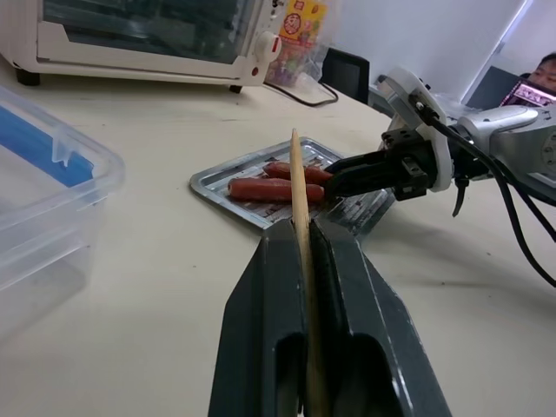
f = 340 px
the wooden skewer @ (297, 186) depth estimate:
12 centimetres
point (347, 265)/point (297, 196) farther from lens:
Point (297, 196)
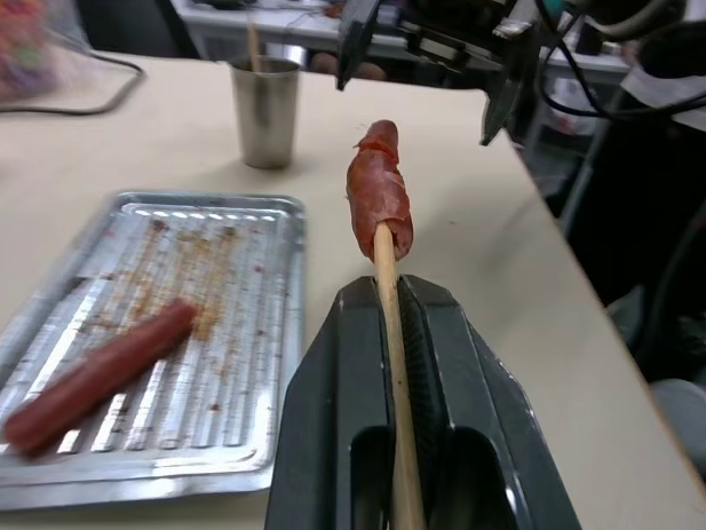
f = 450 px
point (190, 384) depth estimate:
21 centimetres
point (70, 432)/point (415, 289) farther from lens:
Point (70, 432)
